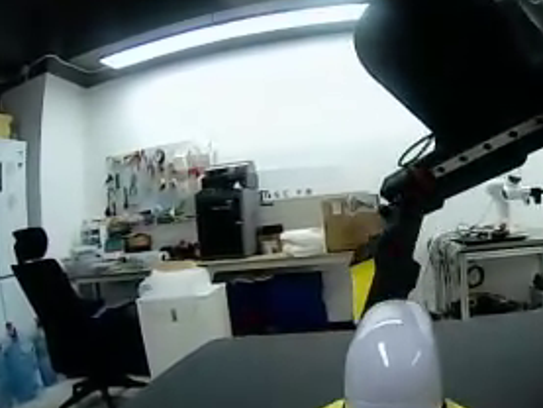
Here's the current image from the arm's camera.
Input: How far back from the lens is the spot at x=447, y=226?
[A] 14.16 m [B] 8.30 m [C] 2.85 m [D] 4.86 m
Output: [C]
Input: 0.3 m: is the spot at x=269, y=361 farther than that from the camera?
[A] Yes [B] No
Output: [A]
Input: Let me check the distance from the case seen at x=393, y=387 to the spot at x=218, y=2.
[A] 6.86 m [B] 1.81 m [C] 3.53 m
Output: [C]
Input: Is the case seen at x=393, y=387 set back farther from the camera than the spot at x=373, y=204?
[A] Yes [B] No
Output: [B]
